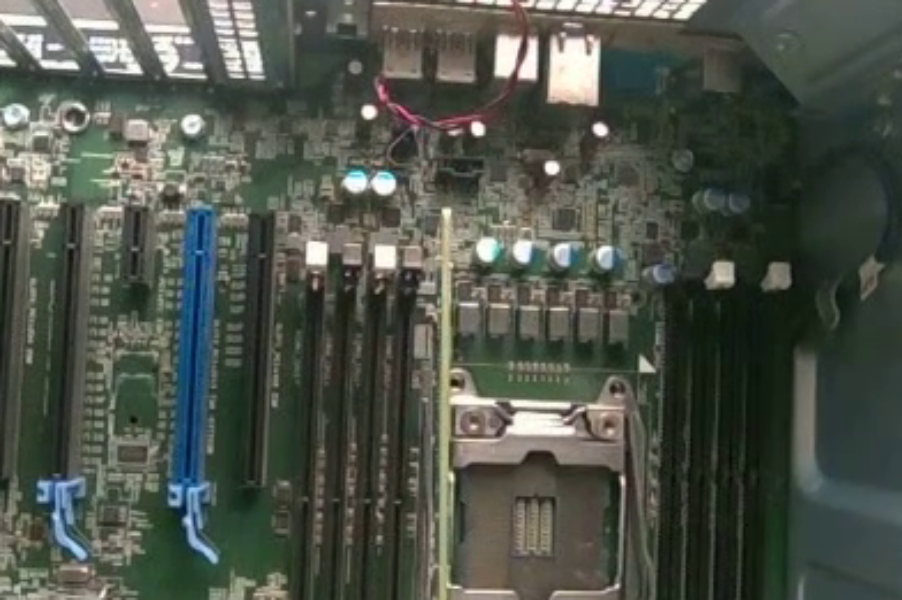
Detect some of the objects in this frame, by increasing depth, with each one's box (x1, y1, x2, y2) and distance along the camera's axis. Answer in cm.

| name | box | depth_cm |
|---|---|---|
| blue expansion slot | [168, 207, 219, 563] | 29.2 |
| black memory slot | [48, 205, 94, 476] | 29.6 |
| black expansion slot | [120, 202, 156, 287] | 29.7 |
| black memory slot | [242, 211, 276, 490] | 30.3 |

